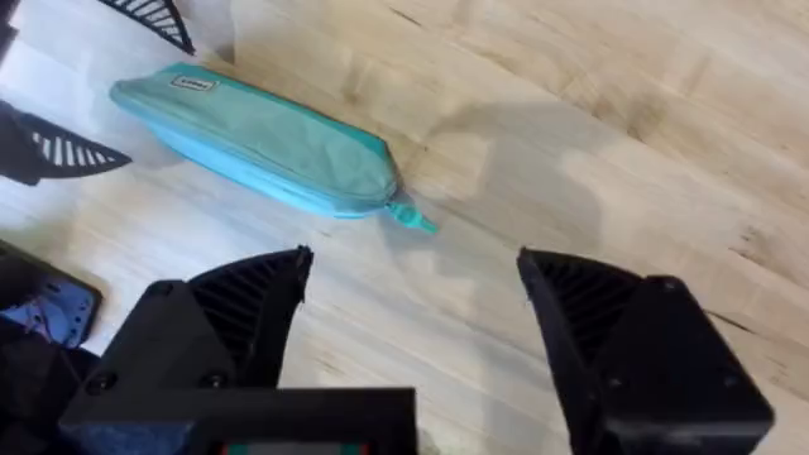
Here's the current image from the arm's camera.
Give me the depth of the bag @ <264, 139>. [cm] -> 36.0
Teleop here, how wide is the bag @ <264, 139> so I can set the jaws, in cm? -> 8.0
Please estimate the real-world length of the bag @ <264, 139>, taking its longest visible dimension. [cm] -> 26.6
